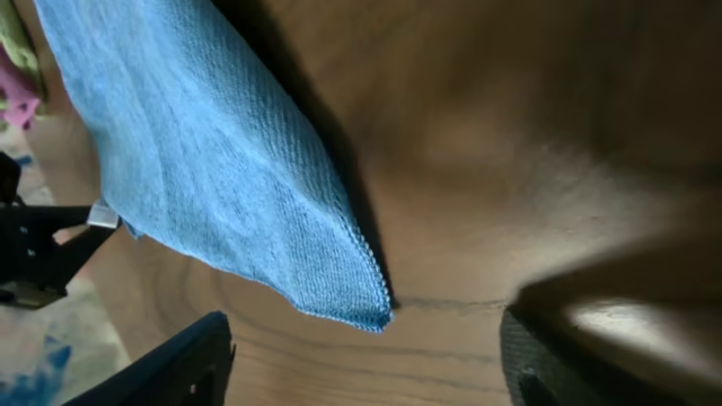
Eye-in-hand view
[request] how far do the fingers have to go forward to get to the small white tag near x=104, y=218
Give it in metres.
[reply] roughly 0.195 m
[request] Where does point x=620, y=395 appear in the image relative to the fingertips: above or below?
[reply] below
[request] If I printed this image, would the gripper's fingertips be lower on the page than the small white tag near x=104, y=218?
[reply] yes
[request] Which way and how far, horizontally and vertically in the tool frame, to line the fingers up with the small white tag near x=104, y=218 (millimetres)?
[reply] left: 212 mm and down: 67 mm
